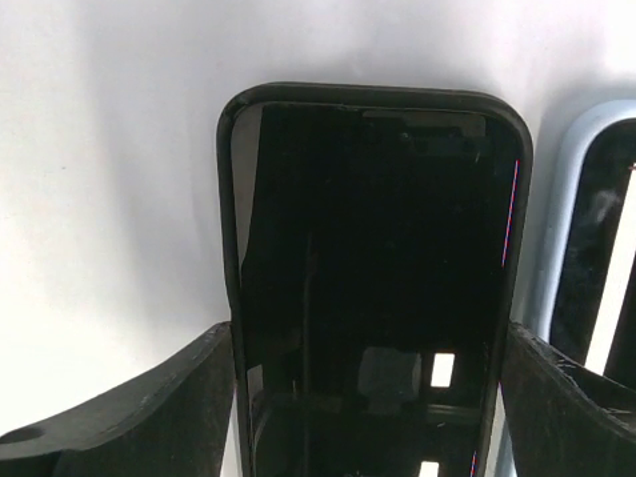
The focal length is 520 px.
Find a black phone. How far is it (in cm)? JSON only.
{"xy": [375, 203], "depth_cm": 12.8}
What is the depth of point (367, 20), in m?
0.12
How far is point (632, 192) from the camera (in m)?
0.13
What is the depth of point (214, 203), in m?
0.14
